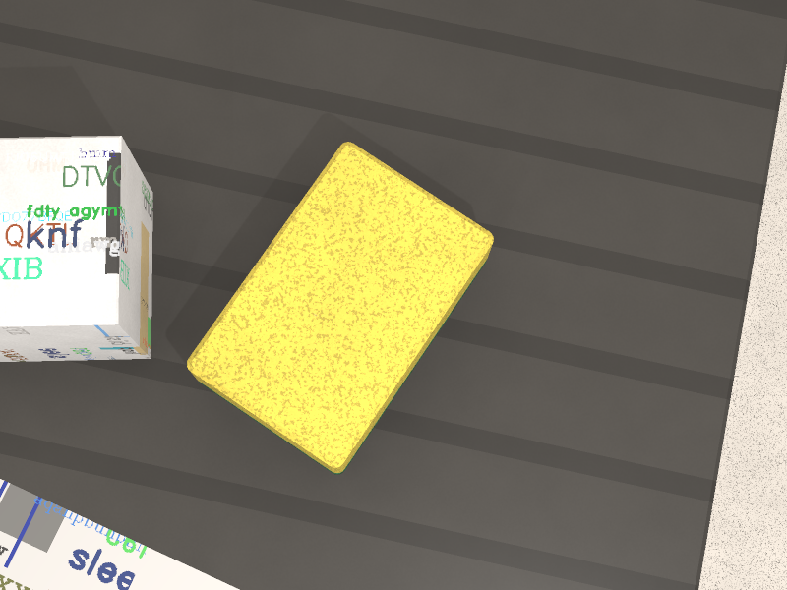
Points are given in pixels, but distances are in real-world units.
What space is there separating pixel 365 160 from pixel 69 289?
122 millimetres

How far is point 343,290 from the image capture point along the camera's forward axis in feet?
1.67

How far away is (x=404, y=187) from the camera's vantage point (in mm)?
517

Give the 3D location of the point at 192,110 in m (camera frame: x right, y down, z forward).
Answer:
(-0.081, -0.075, 0.558)

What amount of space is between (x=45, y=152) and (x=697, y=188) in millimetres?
255

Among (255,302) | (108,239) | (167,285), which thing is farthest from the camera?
(167,285)

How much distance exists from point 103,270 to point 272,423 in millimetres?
83

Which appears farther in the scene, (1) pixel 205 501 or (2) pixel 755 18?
(2) pixel 755 18

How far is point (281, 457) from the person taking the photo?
0.53 metres

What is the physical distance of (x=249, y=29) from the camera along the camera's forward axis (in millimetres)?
566

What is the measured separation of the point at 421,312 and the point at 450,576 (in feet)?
0.33

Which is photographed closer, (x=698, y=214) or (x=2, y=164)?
(x=2, y=164)

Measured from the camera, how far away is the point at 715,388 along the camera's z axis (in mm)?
538

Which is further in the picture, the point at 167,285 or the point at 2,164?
the point at 167,285

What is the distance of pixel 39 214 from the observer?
1.553ft

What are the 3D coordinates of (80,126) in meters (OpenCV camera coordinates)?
(-0.126, -0.068, 0.556)

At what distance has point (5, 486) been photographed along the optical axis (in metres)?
0.53

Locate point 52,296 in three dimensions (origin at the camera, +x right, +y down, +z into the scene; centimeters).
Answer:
(-11.5, 0.1, 46.7)

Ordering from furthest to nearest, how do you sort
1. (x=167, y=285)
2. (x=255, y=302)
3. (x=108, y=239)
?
(x=167, y=285)
(x=255, y=302)
(x=108, y=239)

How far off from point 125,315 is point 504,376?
0.15 meters

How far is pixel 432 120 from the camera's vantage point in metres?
0.56

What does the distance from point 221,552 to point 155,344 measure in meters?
0.08

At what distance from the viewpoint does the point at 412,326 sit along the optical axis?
1.661ft
